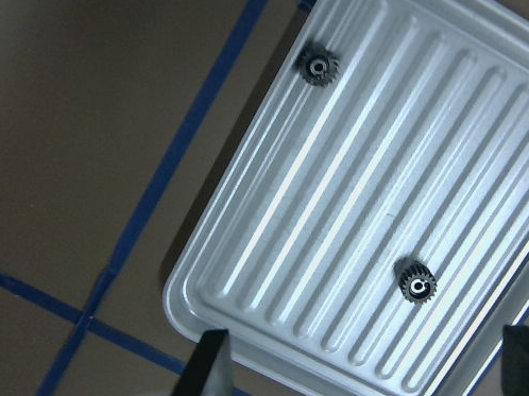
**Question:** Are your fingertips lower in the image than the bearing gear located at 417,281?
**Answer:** Yes.

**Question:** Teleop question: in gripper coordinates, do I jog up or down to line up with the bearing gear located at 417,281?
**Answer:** Move down.

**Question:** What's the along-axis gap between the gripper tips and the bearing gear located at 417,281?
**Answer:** The bearing gear located at 417,281: 13.9 cm.

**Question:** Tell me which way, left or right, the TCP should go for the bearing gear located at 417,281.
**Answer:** Easy: right.

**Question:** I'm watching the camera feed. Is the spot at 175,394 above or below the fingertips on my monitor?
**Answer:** In the photo, the spot at 175,394 is below the fingertips.

